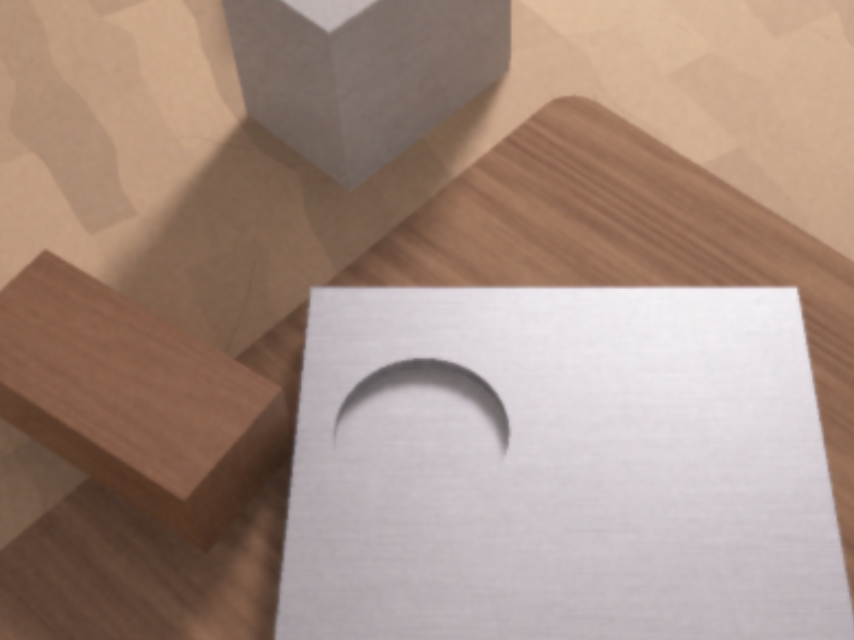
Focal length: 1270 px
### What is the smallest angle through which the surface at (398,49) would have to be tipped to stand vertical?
0°

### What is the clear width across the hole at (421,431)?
55 millimetres

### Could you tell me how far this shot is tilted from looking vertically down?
35°

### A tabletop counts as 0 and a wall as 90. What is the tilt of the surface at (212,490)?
90°

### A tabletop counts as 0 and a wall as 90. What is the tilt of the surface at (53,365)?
0°

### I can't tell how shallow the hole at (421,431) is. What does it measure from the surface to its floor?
6 millimetres

